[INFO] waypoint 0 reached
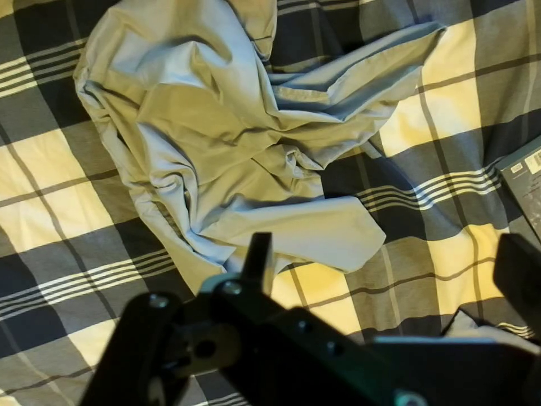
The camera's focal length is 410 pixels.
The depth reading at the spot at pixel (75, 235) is 26.2 inches.
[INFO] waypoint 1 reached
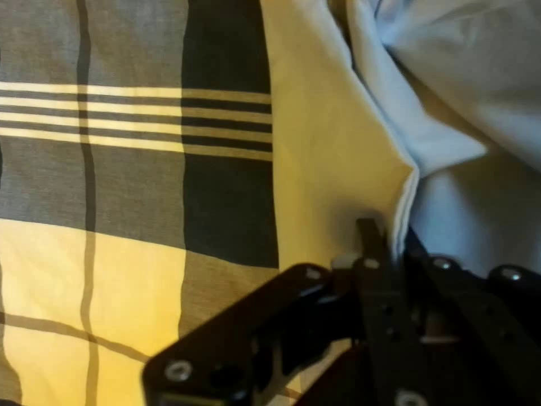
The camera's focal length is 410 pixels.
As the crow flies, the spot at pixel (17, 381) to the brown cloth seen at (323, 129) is 13.1 inches.
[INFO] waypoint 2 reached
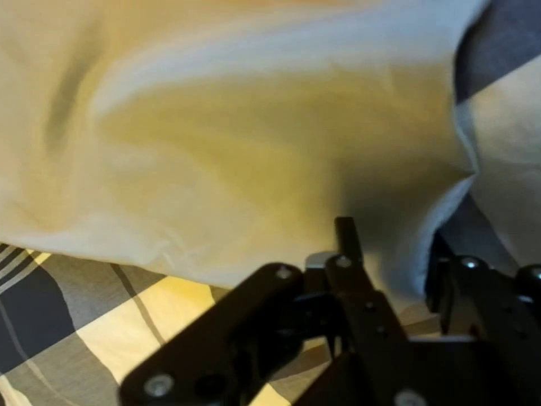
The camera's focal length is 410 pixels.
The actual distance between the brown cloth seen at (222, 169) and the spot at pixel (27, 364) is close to 12.2 inches.
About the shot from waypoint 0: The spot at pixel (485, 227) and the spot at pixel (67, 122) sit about 25.3 inches from each other.
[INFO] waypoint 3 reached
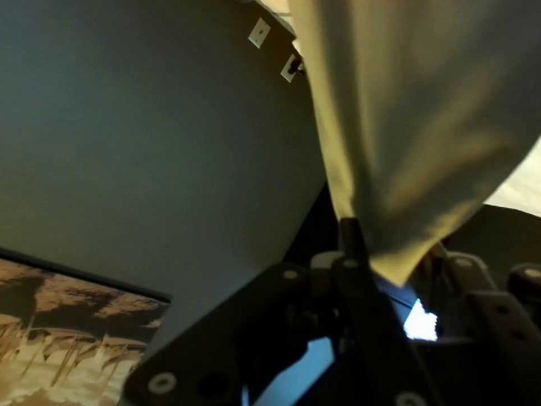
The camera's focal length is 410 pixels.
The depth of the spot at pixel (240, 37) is 70.4 inches.
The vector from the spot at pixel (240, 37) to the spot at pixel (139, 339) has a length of 60.5 inches.
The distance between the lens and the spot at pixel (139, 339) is 84.3 inches.
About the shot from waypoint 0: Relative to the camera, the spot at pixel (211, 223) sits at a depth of 24.7 inches.
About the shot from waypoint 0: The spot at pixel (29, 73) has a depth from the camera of 22.9 inches.
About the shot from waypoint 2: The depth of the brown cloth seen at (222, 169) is 8.1 inches.
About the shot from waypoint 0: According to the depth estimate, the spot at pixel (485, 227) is 24.9 inches from the camera.
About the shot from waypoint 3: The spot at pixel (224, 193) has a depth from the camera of 77.8 inches.
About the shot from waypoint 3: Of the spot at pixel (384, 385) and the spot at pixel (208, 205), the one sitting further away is the spot at pixel (208, 205).
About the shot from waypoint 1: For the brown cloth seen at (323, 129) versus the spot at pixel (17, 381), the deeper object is the spot at pixel (17, 381).
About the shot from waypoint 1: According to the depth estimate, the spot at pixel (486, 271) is 7.0 inches from the camera.
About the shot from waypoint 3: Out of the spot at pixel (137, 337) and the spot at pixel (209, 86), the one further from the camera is the spot at pixel (137, 337).
